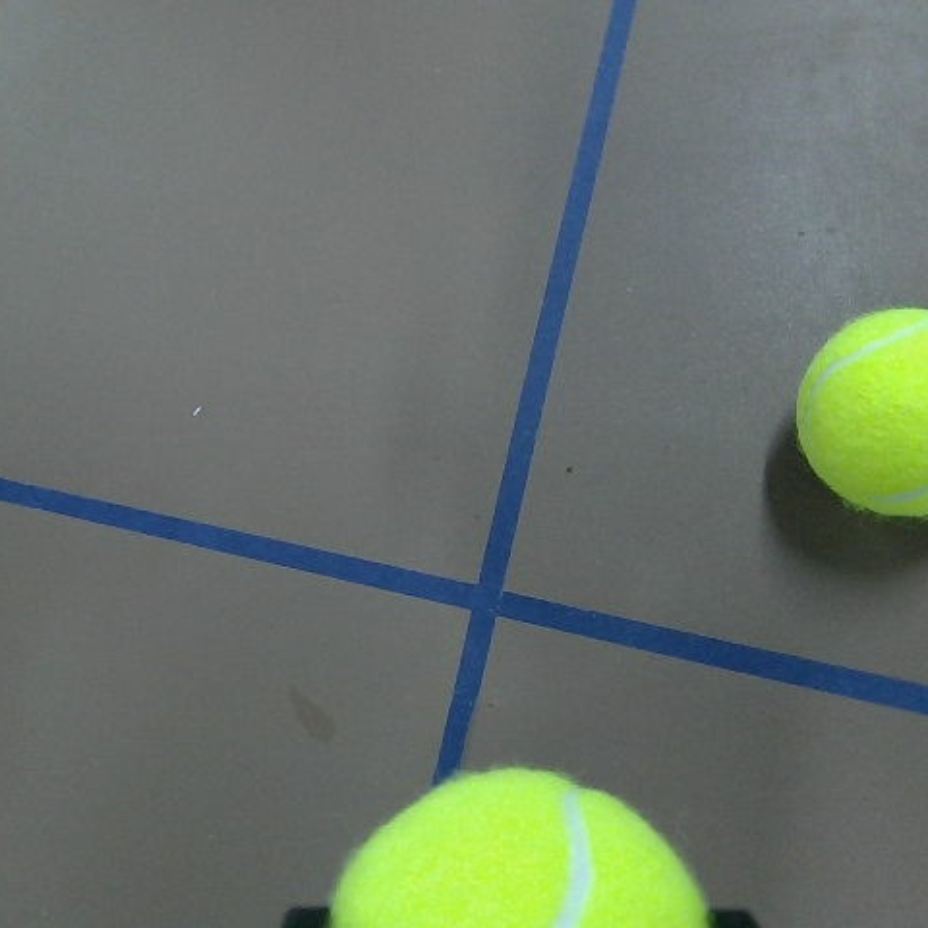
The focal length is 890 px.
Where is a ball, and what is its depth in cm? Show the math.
Position in the image: (507, 849)
Endpoints: (362, 847), (669, 847)
Size in the image = 669 - 362 = 307 px
True size ~ 5.3 cm
Depth = focal length * true size / size in the image = 890 * 5.3 / 307 = 15.4 cm
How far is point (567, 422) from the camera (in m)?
0.36
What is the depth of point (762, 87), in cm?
36.8
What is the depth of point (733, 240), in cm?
35.9
